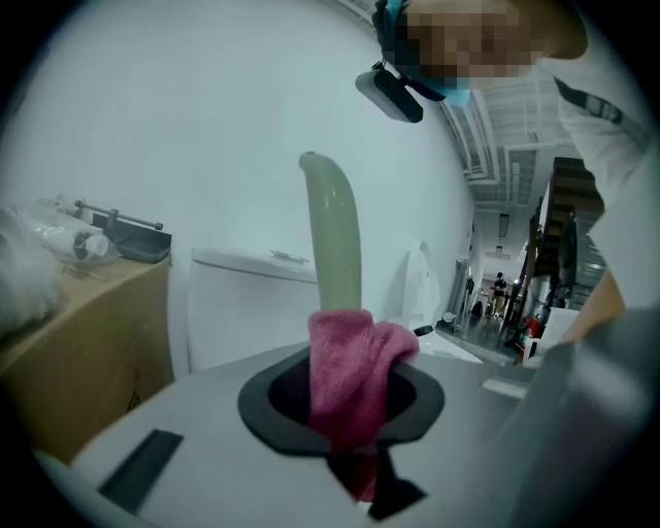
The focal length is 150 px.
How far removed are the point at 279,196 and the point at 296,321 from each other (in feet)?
1.247

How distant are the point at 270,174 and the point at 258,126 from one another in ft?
0.581

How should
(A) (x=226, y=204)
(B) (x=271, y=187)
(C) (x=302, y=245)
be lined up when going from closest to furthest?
(A) (x=226, y=204) < (B) (x=271, y=187) < (C) (x=302, y=245)

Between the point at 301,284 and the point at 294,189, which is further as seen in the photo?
the point at 294,189

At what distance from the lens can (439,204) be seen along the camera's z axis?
1.190 metres

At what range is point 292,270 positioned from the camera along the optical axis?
0.960ft

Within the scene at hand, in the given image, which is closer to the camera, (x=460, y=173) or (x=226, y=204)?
(x=226, y=204)

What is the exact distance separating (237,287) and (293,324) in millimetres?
139

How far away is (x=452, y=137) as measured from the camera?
1413mm

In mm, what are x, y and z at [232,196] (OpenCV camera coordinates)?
(-286, -191, 385)

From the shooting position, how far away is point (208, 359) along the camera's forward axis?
8.74 inches

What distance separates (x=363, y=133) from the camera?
2.008 feet

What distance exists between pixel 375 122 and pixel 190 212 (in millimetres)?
929

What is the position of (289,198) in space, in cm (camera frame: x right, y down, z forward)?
(-14.0, -21.1, 48.1)

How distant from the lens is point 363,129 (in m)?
0.609

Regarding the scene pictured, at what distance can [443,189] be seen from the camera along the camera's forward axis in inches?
48.72

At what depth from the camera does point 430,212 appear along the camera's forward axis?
1082 mm

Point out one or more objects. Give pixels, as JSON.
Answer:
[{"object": "cloth", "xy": [351, 360]}]
